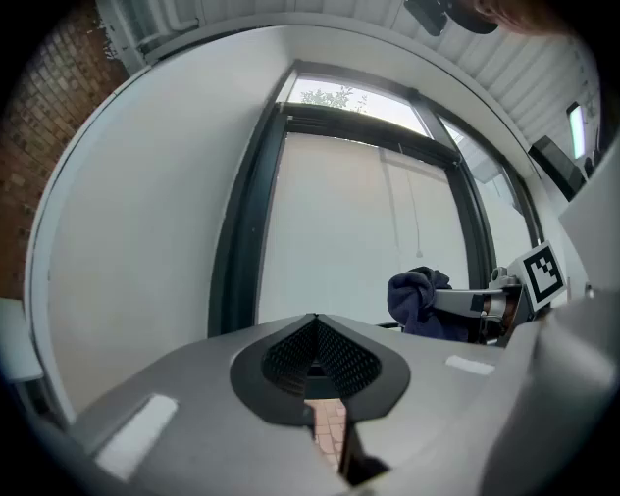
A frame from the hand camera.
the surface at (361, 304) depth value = 38.5 centimetres
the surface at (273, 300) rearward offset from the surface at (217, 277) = 8.8 centimetres
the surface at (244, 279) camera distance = 30.2 centimetres
